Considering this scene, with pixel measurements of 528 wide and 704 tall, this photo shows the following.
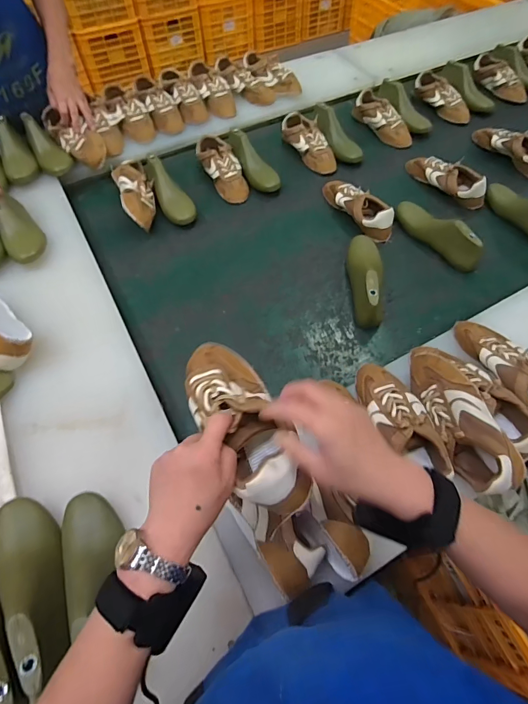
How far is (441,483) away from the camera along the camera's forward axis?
1.109 feet

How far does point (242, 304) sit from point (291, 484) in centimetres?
51.1

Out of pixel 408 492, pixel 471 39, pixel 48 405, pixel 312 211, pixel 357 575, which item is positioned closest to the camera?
pixel 408 492

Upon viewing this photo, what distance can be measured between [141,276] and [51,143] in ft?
1.502

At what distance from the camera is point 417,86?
3.820 ft

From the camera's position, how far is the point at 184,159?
3.357 feet

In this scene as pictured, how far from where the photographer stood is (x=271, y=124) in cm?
114.3

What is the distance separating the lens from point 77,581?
497mm

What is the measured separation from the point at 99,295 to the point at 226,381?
46.6cm

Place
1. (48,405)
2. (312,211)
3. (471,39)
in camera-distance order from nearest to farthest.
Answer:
1. (48,405)
2. (312,211)
3. (471,39)

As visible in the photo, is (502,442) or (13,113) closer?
(502,442)

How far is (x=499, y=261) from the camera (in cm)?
87.9

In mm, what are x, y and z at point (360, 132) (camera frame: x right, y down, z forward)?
(298, -674, 1152)

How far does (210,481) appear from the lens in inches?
13.86

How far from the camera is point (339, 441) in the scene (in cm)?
32.7

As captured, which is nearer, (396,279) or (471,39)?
(396,279)

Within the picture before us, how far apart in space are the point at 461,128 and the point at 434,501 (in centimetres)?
123.5

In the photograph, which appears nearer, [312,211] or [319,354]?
[319,354]

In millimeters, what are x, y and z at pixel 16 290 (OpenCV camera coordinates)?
(-489, -124, 784)

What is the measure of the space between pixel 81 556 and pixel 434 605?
2.611ft

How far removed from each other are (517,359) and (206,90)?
1.071 meters

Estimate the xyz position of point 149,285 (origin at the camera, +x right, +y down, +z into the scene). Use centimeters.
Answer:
(-24.3, -14.4, 83.1)

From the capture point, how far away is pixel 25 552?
52.4 cm
